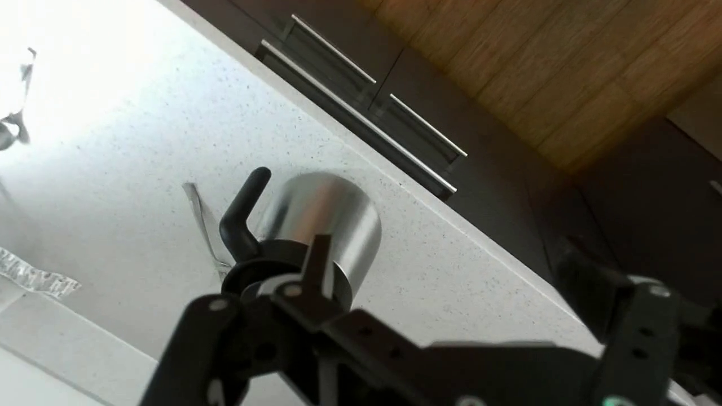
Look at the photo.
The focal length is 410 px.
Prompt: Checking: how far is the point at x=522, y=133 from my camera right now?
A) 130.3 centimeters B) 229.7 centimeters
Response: A

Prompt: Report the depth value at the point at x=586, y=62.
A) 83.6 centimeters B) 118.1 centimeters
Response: B

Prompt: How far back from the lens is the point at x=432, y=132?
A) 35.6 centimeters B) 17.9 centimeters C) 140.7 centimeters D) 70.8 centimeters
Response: D

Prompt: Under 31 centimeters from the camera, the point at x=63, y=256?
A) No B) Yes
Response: A

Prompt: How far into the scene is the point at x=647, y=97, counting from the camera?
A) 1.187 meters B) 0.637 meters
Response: A

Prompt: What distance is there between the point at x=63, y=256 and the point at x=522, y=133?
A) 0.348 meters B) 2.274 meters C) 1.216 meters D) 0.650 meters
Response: C

